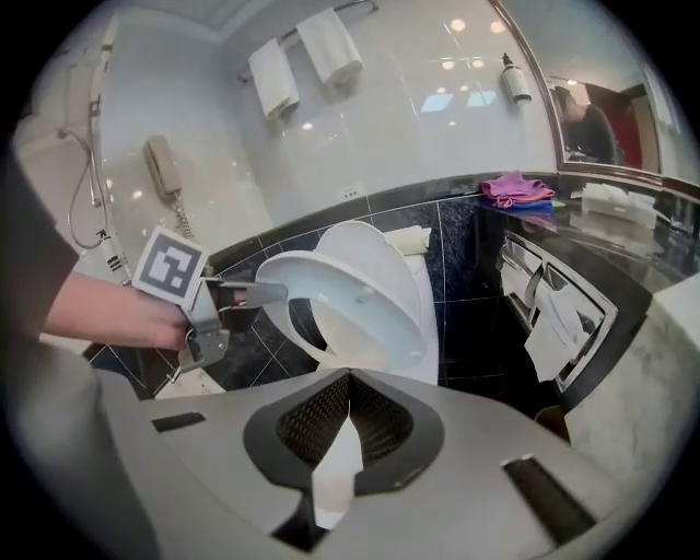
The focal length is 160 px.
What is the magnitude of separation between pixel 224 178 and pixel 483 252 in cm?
96.9

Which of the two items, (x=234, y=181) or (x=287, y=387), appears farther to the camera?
(x=234, y=181)

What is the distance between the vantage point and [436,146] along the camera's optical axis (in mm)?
384

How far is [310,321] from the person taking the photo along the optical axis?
2.991 feet

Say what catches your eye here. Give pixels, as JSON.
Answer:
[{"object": "raised seat", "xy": [356, 318]}]

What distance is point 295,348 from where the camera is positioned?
2.557 ft

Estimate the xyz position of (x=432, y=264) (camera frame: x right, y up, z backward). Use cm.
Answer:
(30.3, 7.6, -58.2)

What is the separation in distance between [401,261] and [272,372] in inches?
26.66

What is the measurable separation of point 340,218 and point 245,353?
2.051 feet

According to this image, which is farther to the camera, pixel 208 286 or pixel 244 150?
pixel 244 150

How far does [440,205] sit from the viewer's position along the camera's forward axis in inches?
18.63

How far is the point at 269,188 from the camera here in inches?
24.30

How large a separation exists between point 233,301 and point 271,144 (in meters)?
0.697

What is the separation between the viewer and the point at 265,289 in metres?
0.208

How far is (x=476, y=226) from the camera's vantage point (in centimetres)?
46.3

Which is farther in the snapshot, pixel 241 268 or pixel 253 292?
pixel 241 268

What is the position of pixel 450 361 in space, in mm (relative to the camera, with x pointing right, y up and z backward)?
(545, -427, -791)

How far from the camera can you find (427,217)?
50.7cm
